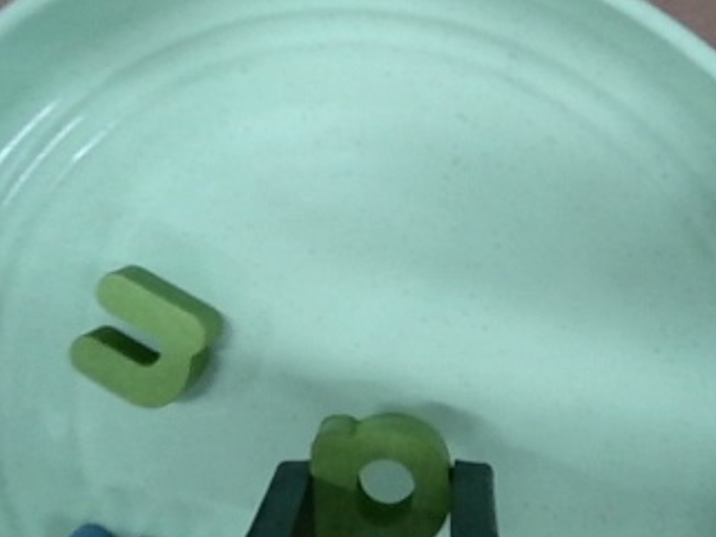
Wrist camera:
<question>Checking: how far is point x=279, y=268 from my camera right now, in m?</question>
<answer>0.172 metres</answer>
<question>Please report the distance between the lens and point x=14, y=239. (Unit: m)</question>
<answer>0.178 metres</answer>
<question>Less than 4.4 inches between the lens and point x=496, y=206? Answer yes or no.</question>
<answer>no</answer>
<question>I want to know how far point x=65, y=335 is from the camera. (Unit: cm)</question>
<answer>18.5 centimetres</answer>
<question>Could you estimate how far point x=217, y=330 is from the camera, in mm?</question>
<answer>174 millimetres</answer>
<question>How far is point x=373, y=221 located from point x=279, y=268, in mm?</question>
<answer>21 millimetres</answer>
